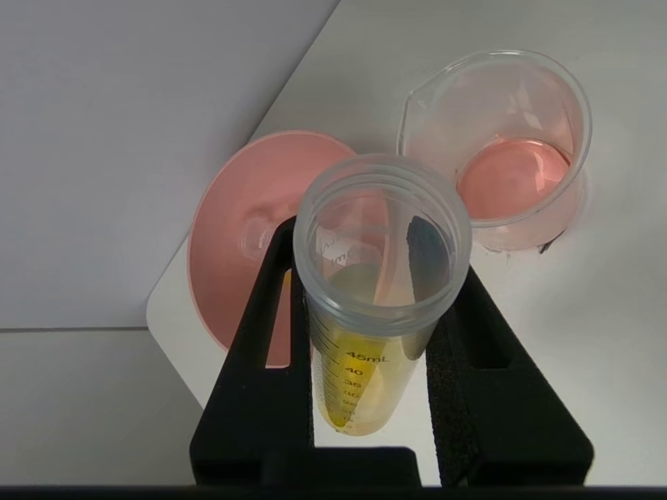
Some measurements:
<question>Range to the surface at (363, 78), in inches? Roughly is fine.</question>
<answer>14 in, roughly.</answer>
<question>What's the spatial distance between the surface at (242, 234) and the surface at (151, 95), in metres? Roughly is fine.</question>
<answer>0.11 m or so.</answer>
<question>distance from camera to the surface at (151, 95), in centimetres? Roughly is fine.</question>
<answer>The depth is 31 cm.</answer>
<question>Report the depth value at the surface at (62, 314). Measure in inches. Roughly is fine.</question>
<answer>Around 14 in.</answer>
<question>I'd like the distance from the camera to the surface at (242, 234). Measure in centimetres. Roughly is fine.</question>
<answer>Somewhere near 33 cm.</answer>
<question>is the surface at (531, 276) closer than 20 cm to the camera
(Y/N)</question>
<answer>N</answer>
